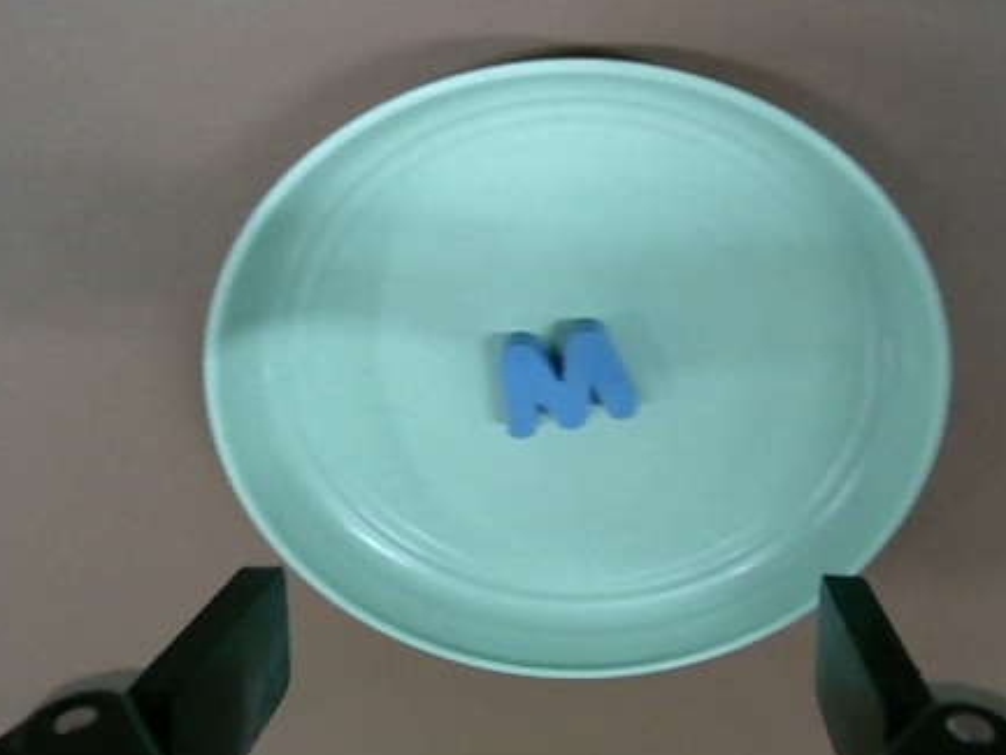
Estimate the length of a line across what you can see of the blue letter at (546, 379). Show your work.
Real size ~ 3.4 cm
Edges: (504, 388), (620, 366)
Size in pixels = sqrt((620 - 504)**2 + (388 - 366)**2) = 118 px
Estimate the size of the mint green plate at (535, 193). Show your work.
Real size ~ 19.6 cm
Edges: (205, 367), (946, 367)
Size in pixels = 946 - 205 = 741 px
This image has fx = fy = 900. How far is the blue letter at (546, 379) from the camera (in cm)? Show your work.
Depth = focal length * real size / size in pixels = 900 * 3.4 / 118 = 25.9 cm
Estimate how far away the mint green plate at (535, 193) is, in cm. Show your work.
Depth = focal length * real size / size in pixels = 900 * 19.6 / 741 = 23.8 cm
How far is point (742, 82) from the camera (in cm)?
23.3
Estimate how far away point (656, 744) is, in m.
0.35
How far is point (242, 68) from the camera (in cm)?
22.7
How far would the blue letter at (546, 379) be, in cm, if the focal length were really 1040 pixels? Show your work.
Depth = focal length * real size / size in pixels = 1040 * 3.4 / 118 = 30.0 cm
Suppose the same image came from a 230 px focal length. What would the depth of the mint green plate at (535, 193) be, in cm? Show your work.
Depth = focal length * real size / size in pixels = 230 * 19.6 / 741 = 6.1 cm
